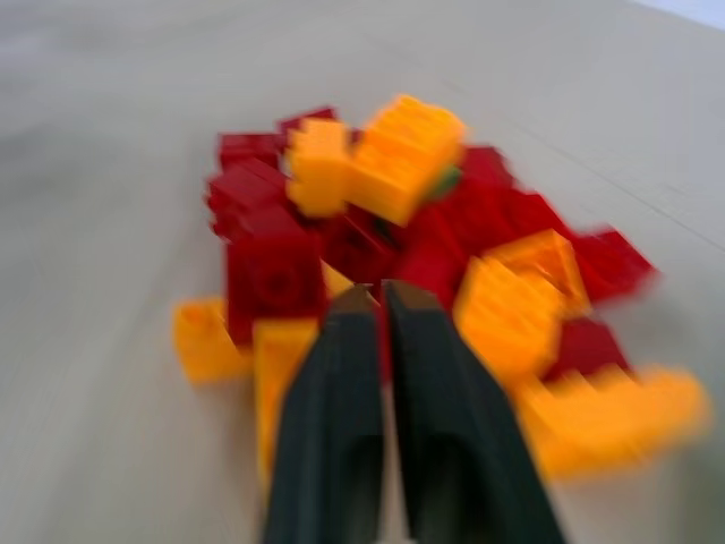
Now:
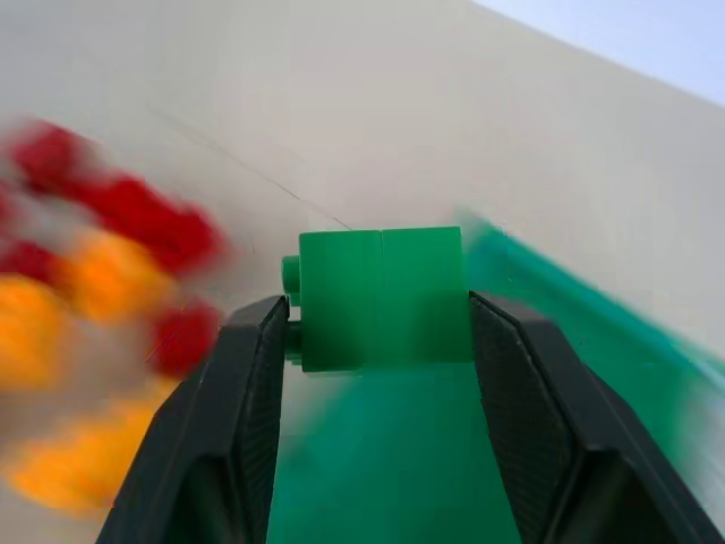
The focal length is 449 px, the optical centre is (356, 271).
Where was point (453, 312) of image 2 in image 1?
moved
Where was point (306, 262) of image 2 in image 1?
moved
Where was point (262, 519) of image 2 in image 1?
on the gripper
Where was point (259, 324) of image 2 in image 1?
on the gripper
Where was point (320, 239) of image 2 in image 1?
moved
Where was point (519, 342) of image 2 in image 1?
on the gripper
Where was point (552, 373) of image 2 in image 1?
on the gripper
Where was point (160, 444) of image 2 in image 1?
on the gripper
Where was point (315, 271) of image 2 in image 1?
moved
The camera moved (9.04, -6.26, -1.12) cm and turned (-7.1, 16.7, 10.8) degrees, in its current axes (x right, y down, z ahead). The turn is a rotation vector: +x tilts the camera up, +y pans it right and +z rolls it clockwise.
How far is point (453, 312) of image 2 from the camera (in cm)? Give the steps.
Same point in image 1: it moved, so can't triangulate
Depth ~ 9.8 cm
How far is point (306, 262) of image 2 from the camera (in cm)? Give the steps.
Same point in image 1: it moved, so can't triangulate
Depth ~ 9.9 cm
